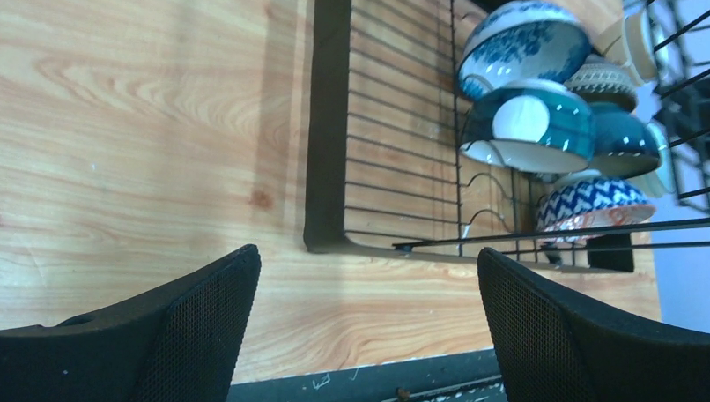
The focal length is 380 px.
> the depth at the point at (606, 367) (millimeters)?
around 66 mm
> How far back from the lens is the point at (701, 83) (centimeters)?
around 36.6 cm
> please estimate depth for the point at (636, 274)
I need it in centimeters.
around 61.7 cm
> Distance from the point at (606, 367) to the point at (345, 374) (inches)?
around 9.4 in
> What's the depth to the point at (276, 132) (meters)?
around 0.273 m
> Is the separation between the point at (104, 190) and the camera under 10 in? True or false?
true
